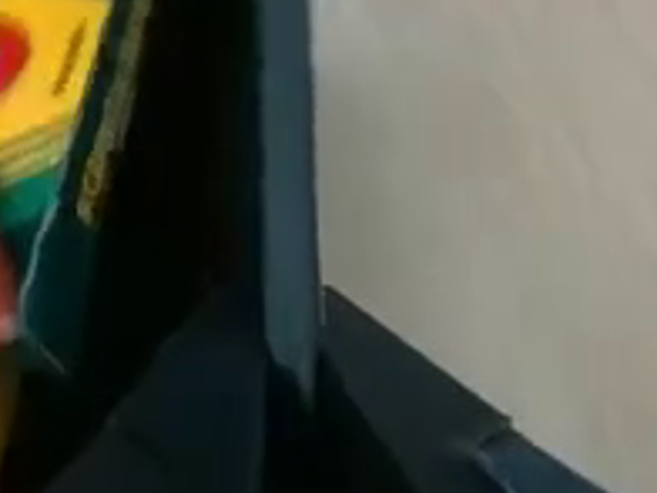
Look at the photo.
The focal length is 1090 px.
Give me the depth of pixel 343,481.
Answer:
around 8.1 centimetres
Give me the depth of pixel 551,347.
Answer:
around 15.9 centimetres
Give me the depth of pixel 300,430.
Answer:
around 9.2 centimetres
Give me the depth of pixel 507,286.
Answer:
around 16.2 centimetres
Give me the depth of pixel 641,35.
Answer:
around 16.6 centimetres
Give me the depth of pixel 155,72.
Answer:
around 13.1 centimetres
